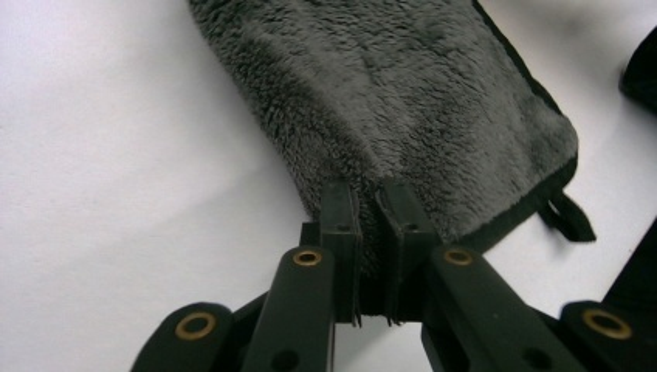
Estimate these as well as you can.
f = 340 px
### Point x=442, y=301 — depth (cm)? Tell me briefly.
Along the camera's viewing axis, point x=442, y=301 is 6.4 centimeters out.

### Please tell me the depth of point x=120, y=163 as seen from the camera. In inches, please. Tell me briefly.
Point x=120, y=163 has a depth from the camera of 4.8 inches.

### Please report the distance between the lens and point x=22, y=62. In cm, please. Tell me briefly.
From where the picture was taken, point x=22, y=62 is about 12.5 centimeters away.

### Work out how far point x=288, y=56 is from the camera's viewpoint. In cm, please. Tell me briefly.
From where the picture was taken, point x=288, y=56 is about 12.1 centimeters away.

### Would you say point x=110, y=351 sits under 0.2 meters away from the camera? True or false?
True.

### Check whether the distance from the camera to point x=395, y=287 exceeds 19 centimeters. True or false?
False.

